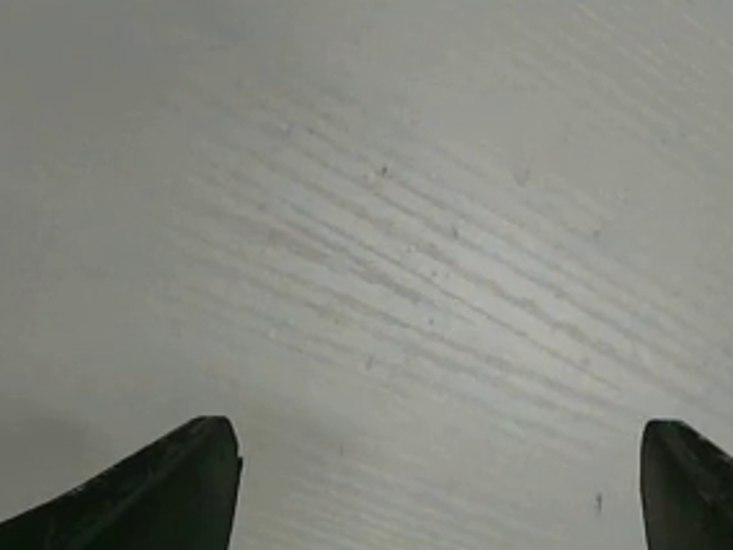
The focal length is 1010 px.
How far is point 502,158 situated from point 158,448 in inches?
4.56

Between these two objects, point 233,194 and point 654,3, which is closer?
point 233,194

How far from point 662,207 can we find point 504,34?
0.177 ft

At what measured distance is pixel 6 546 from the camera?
9.7 centimetres

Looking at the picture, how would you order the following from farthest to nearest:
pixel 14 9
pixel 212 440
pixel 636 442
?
pixel 636 442 → pixel 14 9 → pixel 212 440

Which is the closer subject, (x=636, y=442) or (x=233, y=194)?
(x=233, y=194)

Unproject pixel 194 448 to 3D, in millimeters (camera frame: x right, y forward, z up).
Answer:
(-22, 132, -22)

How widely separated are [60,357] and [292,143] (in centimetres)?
6.2

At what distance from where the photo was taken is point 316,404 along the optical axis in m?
0.211

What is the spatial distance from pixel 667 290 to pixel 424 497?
0.075 meters

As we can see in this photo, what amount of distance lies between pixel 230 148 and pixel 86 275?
37mm

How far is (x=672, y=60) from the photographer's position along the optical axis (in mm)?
231

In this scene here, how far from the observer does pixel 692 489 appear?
0.110 meters

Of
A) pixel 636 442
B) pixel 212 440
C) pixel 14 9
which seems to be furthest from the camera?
pixel 636 442

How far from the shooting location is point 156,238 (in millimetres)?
204

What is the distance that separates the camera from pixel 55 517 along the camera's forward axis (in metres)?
0.105

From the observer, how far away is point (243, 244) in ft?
0.683

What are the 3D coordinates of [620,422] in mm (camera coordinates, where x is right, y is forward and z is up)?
(59, 228, -34)

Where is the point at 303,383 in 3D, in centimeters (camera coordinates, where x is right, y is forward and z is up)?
(-1.3, 21.0, -2.2)

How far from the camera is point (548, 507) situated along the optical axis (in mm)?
222

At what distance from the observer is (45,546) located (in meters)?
0.096

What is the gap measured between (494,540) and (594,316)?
0.181 feet
